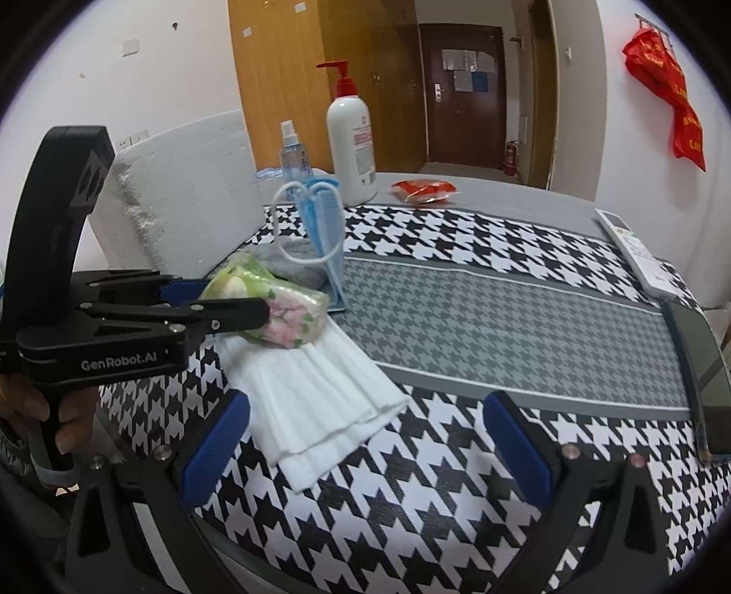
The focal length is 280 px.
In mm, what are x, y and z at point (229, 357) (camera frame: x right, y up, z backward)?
(-91, -31, -169)

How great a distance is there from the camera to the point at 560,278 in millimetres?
202

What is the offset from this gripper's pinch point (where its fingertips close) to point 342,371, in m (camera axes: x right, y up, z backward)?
(-0.014, 0.003, -0.025)

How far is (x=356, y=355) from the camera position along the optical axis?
16.2 centimetres

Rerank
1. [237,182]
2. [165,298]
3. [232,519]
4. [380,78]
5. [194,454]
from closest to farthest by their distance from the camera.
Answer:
[194,454] < [232,519] < [165,298] < [237,182] < [380,78]

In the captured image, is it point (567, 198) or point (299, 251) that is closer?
point (299, 251)

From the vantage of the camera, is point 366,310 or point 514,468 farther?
point 366,310

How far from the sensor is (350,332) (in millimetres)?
183

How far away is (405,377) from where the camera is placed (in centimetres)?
15.4

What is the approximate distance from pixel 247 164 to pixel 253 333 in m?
0.231

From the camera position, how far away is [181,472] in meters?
0.056

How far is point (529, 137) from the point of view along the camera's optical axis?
2013 millimetres

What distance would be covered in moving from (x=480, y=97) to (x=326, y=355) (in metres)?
3.822

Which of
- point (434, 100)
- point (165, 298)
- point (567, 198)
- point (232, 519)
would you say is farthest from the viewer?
point (434, 100)

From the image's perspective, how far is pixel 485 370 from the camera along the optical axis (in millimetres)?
149

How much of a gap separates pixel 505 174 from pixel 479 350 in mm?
3606

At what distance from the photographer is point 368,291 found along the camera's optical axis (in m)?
0.213

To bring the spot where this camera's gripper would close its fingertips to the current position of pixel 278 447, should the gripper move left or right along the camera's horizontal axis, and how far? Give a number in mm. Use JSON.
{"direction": "left", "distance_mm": 45}

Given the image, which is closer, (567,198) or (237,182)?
(237,182)

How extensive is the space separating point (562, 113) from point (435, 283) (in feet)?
6.163

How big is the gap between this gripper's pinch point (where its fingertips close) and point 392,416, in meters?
0.022

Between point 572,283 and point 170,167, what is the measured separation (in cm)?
37.6

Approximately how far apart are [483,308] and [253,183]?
0.292 meters

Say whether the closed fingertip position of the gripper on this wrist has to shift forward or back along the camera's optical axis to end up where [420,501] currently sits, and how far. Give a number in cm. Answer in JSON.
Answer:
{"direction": "back", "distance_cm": 2.8}

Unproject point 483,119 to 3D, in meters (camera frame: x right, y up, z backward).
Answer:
(1.476, 2.411, -2.688)

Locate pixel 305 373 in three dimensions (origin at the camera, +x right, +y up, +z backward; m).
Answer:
(-0.034, -0.035, -0.154)

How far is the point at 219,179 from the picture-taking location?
0.248 metres
